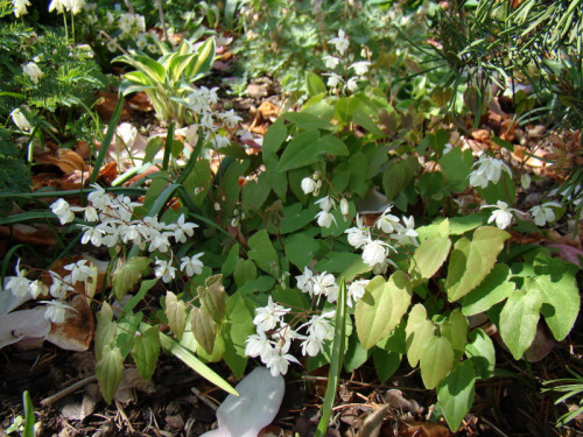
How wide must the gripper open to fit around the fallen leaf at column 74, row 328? Close to 1.5 inches.
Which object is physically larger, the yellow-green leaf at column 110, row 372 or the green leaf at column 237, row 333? I think the green leaf.
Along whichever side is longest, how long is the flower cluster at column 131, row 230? Roughly 4.1 inches at its longest.
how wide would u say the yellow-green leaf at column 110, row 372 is roughly 0.7 inches
